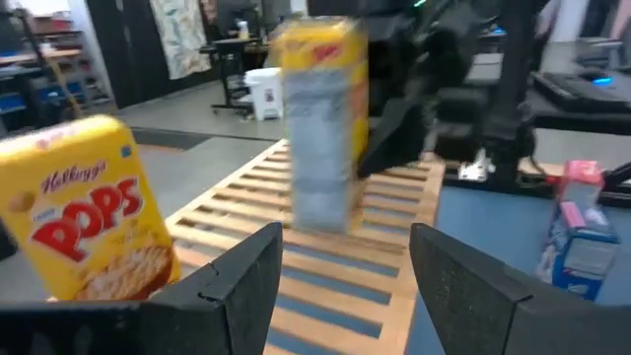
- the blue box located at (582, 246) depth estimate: 34.1 centimetres
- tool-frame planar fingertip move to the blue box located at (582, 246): 27.4 centimetres to the right, 12.8 centimetres down
